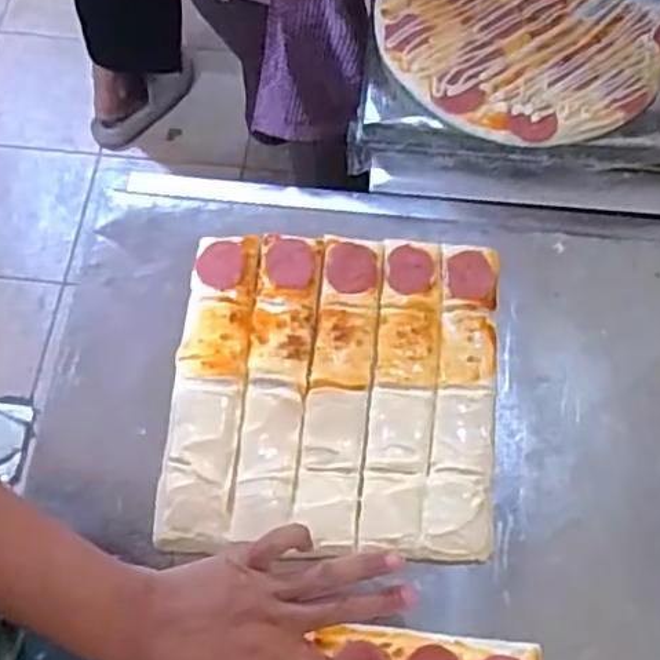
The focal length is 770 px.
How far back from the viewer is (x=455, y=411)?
0.589 metres

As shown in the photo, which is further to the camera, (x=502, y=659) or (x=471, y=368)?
(x=471, y=368)

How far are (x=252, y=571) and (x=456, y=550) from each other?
16.1 centimetres

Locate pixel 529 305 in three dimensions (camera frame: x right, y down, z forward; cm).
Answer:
(16.6, -2.1, 62.9)

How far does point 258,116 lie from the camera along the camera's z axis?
3.356ft

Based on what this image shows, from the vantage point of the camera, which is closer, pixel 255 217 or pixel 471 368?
pixel 471 368

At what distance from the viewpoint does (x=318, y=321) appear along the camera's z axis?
612 millimetres

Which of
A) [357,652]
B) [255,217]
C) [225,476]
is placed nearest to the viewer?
[357,652]

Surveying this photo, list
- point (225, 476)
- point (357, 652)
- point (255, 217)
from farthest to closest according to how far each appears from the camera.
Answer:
point (255, 217) > point (225, 476) > point (357, 652)

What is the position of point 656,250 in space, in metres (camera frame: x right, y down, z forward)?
(0.288, -0.071, 0.659)

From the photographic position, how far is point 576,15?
0.730 m

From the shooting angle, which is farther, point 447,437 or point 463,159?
point 463,159

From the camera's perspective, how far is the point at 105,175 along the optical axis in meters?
1.641

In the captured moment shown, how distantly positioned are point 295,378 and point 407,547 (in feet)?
0.498

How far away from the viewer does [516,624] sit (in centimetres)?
54.5

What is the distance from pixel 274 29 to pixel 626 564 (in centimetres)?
66.9

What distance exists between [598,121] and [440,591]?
428 millimetres

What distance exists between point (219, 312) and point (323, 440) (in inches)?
5.18

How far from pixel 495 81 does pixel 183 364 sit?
0.375 m

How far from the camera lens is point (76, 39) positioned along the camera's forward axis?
179.9 cm

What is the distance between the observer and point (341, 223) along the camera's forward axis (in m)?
0.657

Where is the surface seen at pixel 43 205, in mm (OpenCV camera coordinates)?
(-582, -253, 1620)

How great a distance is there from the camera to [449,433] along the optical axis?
0.583 meters
